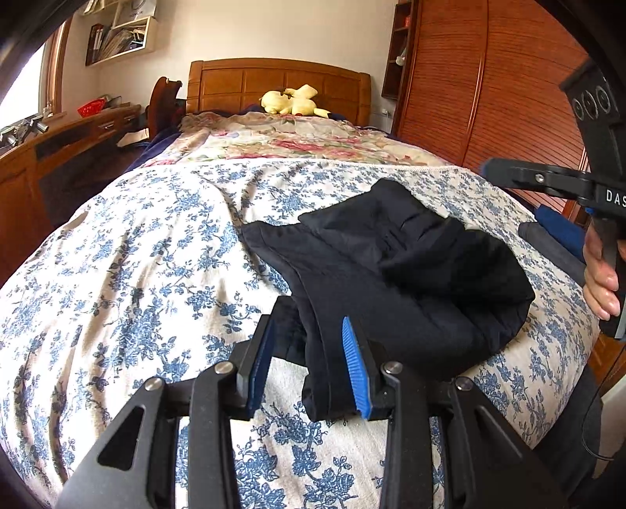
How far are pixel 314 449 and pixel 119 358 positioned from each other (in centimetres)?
18.6

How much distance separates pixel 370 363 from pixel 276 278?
22.0cm

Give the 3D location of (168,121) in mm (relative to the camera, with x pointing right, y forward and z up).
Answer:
(-807, 1011, 781)

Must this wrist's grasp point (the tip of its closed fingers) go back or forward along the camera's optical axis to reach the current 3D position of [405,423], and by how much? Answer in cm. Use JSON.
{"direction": "back", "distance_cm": 7.8}

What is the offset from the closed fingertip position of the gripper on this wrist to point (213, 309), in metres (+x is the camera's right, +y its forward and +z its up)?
(-0.102, 0.104, -0.017)

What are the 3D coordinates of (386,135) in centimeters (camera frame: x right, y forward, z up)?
(53.6, 147.9, 88.4)

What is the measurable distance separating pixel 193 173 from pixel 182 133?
2.480ft

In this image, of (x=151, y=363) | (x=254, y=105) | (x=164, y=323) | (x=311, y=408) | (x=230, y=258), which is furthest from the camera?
(x=254, y=105)

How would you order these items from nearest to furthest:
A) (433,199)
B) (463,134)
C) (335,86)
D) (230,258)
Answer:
1. (230,258)
2. (433,199)
3. (463,134)
4. (335,86)

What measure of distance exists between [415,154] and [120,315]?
3.935 ft

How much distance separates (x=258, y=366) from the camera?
0.260ft

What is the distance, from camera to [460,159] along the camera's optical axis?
42.53 inches

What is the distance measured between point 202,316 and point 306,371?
0.386 ft

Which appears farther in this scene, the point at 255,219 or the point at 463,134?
the point at 463,134

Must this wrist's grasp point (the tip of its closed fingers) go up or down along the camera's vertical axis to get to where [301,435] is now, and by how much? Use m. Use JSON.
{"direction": "down", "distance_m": 0.088}

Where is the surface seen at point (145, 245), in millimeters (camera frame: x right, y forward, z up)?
(-252, 302, 22)

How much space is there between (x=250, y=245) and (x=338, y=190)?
0.32 meters

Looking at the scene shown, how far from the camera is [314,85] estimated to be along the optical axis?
151.6 cm

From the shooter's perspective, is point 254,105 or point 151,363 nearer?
point 151,363

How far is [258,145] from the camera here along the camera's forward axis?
0.89 meters

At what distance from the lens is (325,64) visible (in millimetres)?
1481

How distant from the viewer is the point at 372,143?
1.17 m

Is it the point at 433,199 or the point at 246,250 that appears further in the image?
the point at 433,199

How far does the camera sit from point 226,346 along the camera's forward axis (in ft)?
0.64

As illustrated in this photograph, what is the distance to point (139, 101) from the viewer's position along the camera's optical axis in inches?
48.68

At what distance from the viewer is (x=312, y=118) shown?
4.694ft

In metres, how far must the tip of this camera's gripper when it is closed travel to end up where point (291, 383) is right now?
0.08
